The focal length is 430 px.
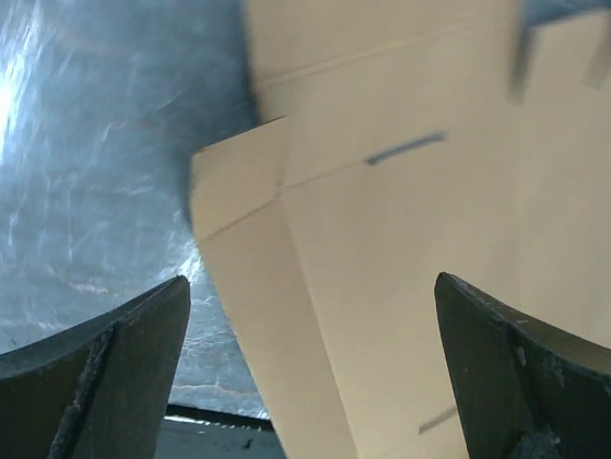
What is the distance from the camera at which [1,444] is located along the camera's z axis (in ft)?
0.206

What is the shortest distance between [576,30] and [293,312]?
11.48 inches

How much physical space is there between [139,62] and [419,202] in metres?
0.196

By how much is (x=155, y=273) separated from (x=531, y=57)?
0.294 metres

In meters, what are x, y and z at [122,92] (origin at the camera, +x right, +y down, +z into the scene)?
(-0.090, -0.068, 0.214)

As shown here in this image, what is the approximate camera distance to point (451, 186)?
30.9 cm

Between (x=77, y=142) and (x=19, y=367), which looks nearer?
(x=19, y=367)

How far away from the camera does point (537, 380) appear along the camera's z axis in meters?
0.079

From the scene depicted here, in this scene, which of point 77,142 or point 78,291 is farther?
point 78,291

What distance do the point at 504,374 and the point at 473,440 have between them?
31 mm

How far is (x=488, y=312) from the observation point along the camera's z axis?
0.110 metres

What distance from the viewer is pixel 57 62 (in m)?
0.200

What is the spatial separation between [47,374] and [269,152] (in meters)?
0.191

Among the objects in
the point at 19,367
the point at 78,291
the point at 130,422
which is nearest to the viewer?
the point at 19,367

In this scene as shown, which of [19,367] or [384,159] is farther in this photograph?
[384,159]

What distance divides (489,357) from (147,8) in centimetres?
21.1

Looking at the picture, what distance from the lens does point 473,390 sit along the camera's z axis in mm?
112

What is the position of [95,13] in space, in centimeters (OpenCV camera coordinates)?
(-9.7, -10.0, 20.0)

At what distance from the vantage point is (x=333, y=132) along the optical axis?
0.857 ft

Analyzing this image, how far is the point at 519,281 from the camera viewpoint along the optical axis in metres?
0.372

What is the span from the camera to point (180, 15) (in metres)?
0.213

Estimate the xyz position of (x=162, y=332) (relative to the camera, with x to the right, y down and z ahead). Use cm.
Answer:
(-4.2, 3.0, 12.5)

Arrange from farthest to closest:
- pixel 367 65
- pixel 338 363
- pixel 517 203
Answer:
1. pixel 517 203
2. pixel 338 363
3. pixel 367 65
